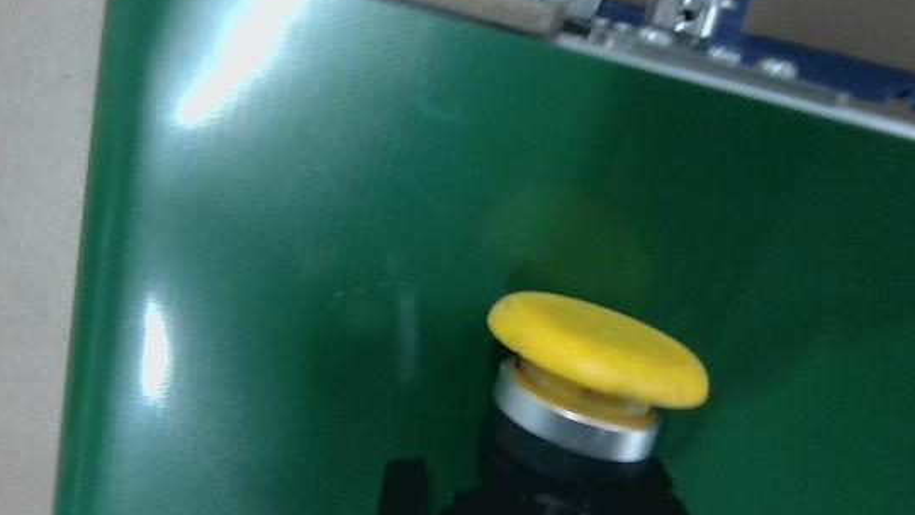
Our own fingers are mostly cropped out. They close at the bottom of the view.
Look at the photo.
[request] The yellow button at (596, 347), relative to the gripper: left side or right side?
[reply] right
